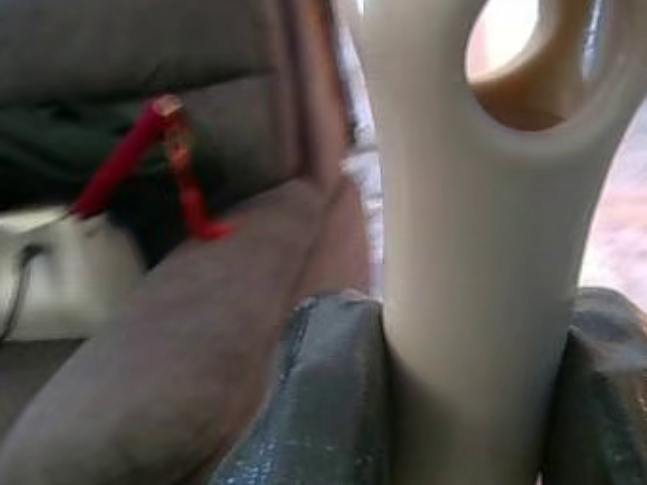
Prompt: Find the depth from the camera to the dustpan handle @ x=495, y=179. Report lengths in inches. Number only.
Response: 2.6

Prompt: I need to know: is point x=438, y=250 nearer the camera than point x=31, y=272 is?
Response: yep

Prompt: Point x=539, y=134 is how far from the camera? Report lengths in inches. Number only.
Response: 2.6

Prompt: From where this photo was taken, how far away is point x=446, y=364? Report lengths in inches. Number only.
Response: 3.1

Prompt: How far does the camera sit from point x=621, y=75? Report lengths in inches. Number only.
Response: 2.7

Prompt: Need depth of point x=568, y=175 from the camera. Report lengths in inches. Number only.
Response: 2.7

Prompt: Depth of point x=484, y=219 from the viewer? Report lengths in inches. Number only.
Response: 2.7

